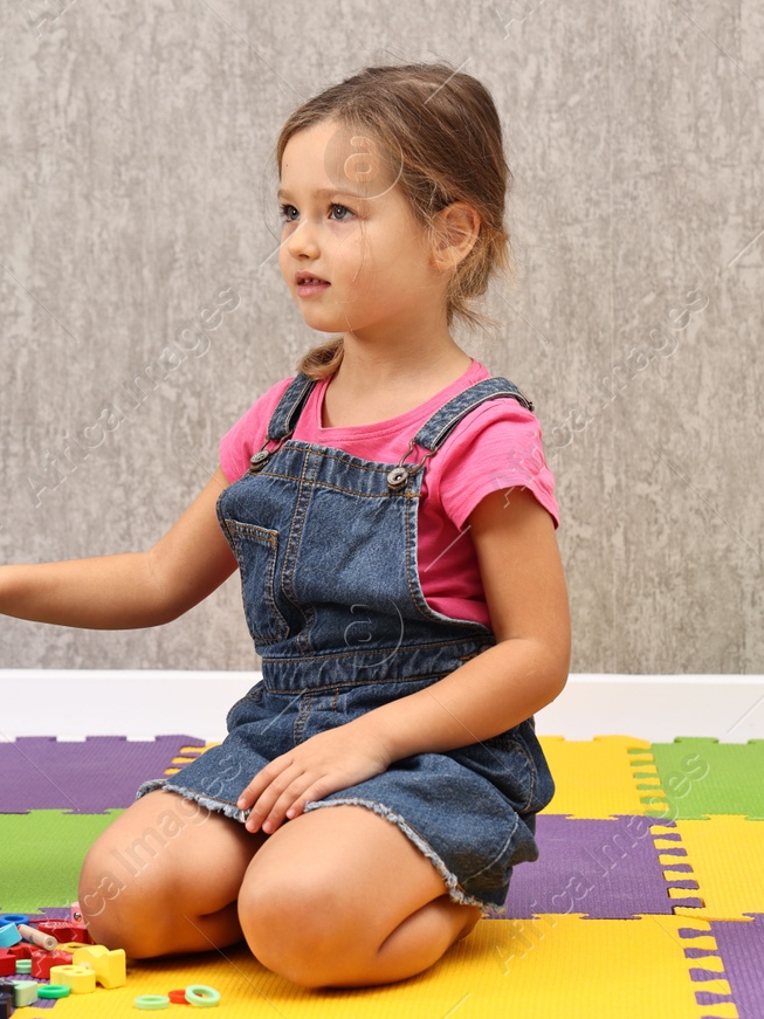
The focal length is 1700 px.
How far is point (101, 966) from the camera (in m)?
1.44
